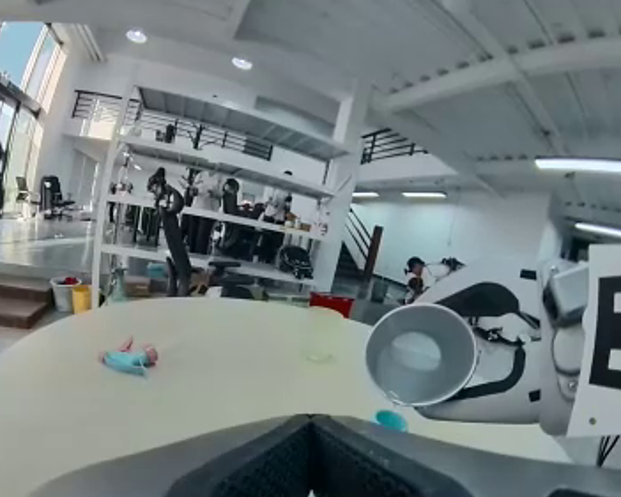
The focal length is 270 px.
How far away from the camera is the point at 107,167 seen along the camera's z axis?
61.56 inches

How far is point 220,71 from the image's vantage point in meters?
6.548

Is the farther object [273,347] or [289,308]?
[289,308]

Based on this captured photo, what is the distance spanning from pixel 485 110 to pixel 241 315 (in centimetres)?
346.5

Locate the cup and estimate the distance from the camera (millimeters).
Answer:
(423,356), 193 millimeters

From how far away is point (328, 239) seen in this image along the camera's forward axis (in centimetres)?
261.2

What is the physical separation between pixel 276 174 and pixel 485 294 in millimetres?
2156

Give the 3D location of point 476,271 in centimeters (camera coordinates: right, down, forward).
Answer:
(12.0, 1.4, 17.6)

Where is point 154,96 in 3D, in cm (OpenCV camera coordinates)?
(-119.2, -122.6, 181.6)

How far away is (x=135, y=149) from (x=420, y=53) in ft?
8.574

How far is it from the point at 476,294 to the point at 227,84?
8.785 meters

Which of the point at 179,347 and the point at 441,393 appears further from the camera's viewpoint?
the point at 179,347

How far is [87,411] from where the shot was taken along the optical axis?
0.736 feet

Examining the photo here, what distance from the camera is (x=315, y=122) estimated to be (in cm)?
868.0

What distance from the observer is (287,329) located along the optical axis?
670mm

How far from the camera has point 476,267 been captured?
6.97 inches

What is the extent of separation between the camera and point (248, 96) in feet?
24.682

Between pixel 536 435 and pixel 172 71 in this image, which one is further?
pixel 172 71
